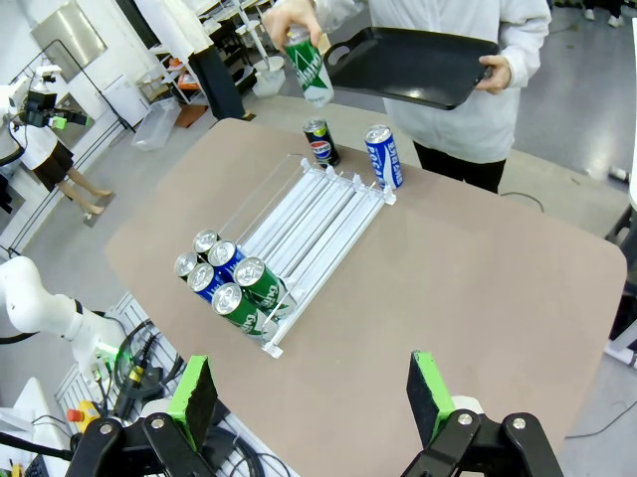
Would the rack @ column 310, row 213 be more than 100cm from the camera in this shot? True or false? false
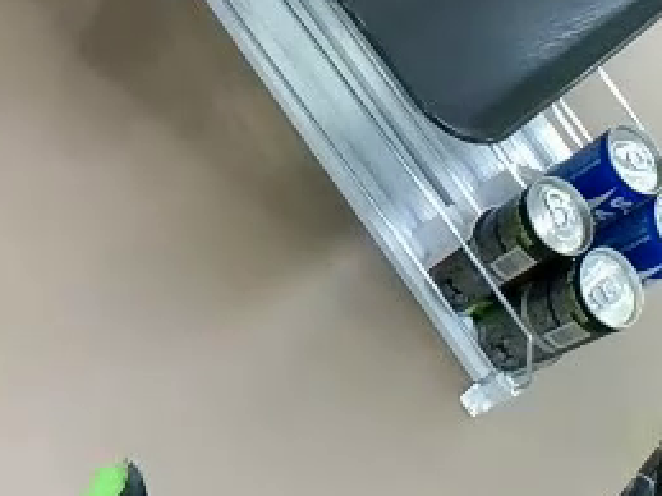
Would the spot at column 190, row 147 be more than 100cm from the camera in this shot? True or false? false
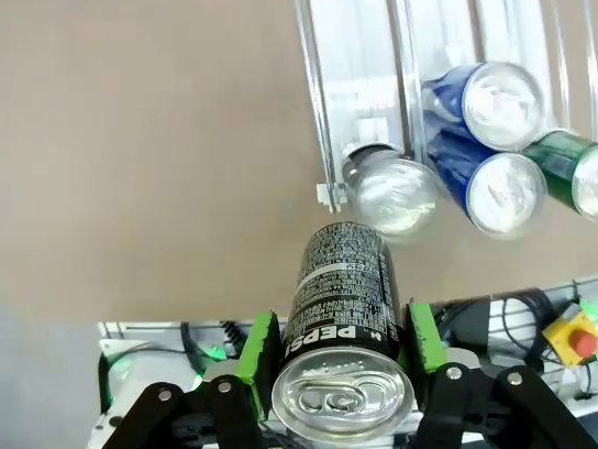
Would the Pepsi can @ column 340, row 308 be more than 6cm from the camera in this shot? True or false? true
